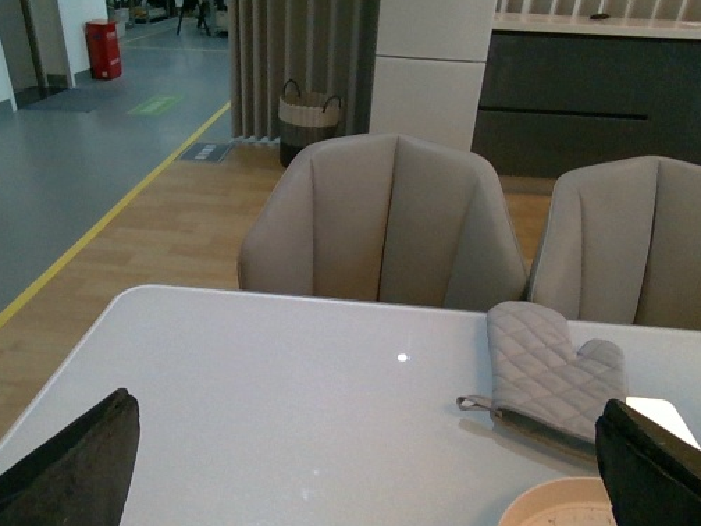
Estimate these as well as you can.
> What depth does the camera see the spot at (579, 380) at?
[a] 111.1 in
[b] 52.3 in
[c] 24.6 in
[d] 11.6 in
[c]
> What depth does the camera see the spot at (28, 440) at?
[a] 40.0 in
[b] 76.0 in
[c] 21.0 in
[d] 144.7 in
[c]
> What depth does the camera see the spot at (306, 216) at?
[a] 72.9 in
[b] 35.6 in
[b]
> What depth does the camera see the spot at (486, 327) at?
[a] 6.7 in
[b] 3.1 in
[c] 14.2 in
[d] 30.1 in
[d]
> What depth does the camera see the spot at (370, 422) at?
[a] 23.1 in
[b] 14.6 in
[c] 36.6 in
[a]
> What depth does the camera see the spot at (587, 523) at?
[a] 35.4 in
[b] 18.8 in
[b]
